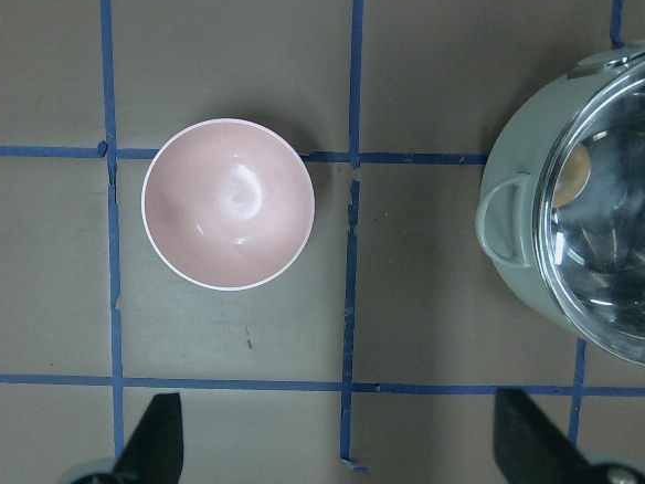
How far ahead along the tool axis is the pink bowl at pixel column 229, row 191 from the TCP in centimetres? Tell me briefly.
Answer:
34.7 cm from the fingertips.
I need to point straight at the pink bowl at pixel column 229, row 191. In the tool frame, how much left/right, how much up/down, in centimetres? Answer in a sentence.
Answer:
The gripper should go 7.9 cm left and 4.7 cm up.
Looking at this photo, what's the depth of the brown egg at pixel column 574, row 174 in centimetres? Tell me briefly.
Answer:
42.8 cm from the camera.
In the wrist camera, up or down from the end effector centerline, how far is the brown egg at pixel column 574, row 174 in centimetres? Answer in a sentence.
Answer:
Jog 6.6 cm up.
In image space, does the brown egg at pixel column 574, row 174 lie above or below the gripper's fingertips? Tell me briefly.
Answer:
In the image, the brown egg at pixel column 574, row 174 is above the gripper's fingertips.
